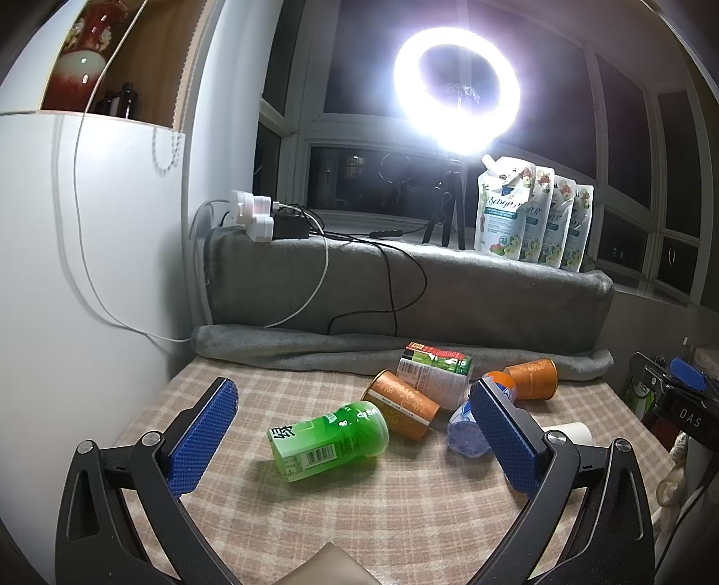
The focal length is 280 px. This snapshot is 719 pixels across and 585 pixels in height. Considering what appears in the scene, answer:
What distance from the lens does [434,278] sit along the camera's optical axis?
1.403 feet

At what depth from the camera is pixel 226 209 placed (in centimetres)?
55.9

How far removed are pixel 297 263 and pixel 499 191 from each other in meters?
0.44

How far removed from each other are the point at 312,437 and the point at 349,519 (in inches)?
3.65

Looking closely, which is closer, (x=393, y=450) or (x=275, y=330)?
(x=393, y=450)

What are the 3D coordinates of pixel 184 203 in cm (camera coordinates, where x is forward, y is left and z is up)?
(41.3, 30.9, 17.4)

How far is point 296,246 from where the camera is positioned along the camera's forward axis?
42.7cm

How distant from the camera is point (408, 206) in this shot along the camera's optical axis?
1164 millimetres

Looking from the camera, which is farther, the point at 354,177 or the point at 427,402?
the point at 354,177

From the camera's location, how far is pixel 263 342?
16.68 inches

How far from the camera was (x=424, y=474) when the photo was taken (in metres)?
0.26

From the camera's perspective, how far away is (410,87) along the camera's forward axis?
39.3 centimetres

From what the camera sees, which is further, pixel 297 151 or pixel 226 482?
pixel 297 151

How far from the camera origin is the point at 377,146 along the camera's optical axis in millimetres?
1032

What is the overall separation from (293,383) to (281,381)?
0.061ft

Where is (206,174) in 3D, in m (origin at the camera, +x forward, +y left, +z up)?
(0.455, 0.297, 0.249)

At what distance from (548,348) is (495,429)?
515mm

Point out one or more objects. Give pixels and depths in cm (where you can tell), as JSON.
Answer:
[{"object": "checked cloth", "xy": [404, 508], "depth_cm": 21.6}, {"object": "white cup", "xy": [568, 433]}, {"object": "green bottle", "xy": [330, 434], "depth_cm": 24.5}, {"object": "orange cup", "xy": [402, 409], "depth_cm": 29.9}, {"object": "labelled can", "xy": [433, 375], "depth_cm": 34.2}]
